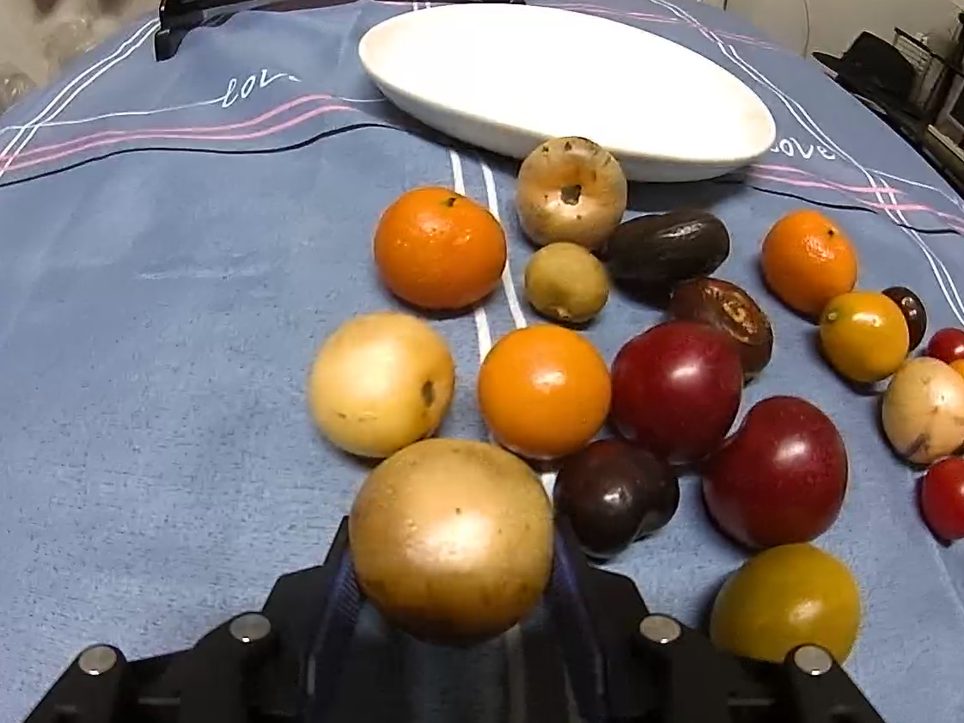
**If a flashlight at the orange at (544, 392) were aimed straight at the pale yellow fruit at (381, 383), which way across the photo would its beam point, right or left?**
left

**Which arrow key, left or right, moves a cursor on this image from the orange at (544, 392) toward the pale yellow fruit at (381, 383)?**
left

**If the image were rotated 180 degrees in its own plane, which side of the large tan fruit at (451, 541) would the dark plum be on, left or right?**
left

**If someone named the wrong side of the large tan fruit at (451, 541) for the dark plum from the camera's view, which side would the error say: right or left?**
left

